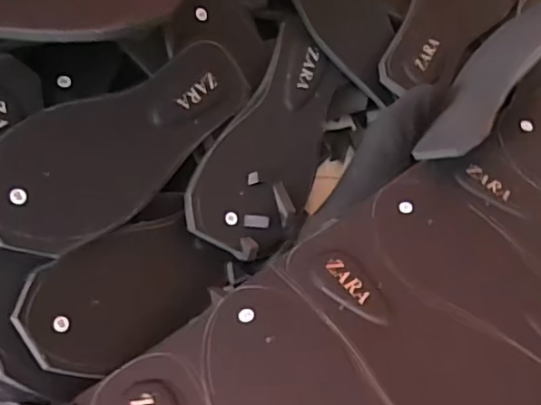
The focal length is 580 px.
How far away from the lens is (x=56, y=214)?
431 millimetres

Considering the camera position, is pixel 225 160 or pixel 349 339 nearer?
pixel 349 339

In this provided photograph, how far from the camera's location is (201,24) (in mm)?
537

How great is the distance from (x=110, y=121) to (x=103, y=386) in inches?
7.96

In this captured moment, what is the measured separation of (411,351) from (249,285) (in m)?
0.131

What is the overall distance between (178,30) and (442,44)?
0.958 feet

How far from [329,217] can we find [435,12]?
0.293 meters

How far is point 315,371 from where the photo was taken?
1.306 feet

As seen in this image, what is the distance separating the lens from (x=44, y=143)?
1.418 ft

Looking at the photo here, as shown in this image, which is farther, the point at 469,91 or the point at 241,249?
the point at 469,91

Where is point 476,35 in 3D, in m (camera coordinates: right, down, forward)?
(0.229, -0.186, 0.652)

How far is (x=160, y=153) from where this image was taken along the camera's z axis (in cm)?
48.8

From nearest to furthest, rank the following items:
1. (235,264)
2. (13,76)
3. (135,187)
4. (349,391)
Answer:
(349,391), (13,76), (135,187), (235,264)

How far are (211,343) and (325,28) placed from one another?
345 millimetres

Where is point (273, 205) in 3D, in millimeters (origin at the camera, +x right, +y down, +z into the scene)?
(3, 2, 532)

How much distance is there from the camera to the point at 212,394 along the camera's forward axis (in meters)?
0.398

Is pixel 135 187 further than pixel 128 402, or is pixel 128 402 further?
pixel 135 187

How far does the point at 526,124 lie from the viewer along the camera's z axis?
0.571m

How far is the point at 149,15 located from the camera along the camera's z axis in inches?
16.99

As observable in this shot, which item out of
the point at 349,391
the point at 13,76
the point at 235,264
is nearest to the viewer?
the point at 349,391

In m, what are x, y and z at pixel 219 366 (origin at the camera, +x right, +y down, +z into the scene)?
(-0.036, 0.116, 0.412)

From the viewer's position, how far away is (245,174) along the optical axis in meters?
0.527

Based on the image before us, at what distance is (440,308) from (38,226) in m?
0.299
